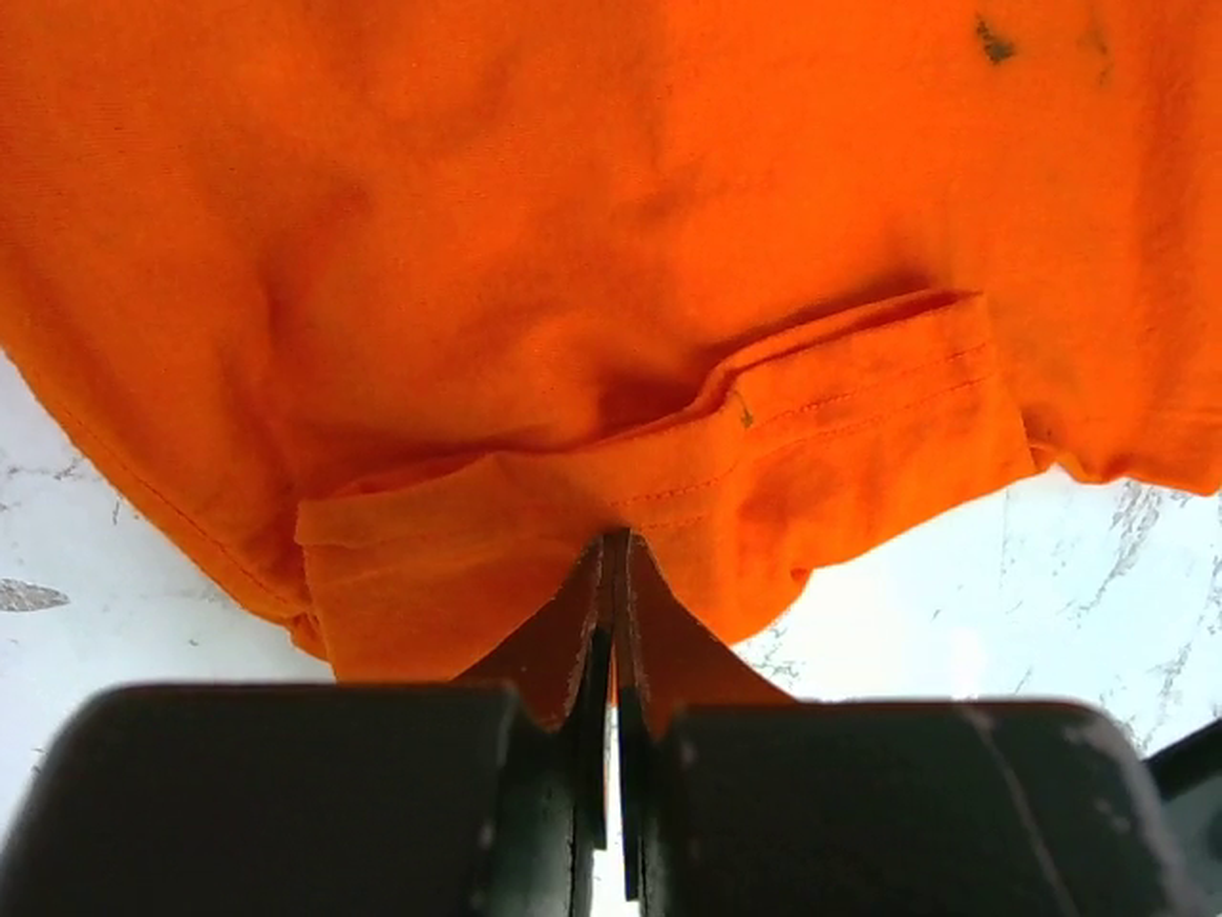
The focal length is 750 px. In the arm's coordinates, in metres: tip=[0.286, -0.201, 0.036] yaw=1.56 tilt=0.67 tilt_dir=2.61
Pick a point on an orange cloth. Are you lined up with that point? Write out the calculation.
Orange cloth: pixel (409, 295)
Where the gripper would land if lowered vertically: (578, 515)
Error right in the picture ≈ -0.035 m
Error up in the picture ≈ 0.051 m
Picture right, in the arm's axes = (cos(yaw), sin(yaw)) = (cos(1.56), sin(1.56)) = (0.011, 1.000)
Picture up, in the arm's axes = (-sin(yaw), cos(yaw)) = (-1.000, 0.011)
Move = error right × picture right + error up × picture up = -0.035 × (0.011, 1.000) + 0.051 × (-1.000, 0.011) = (-0.051, -0.034) m
Goal = tip + move = (0.286, -0.201) + (-0.051, -0.034) = (0.235, -0.235) m
Distance to move = √((-0.051)² + (-0.034)²) = 0.061 m
Lined up (within 0.02 m)? 0.061 ≥ 0.02, so no
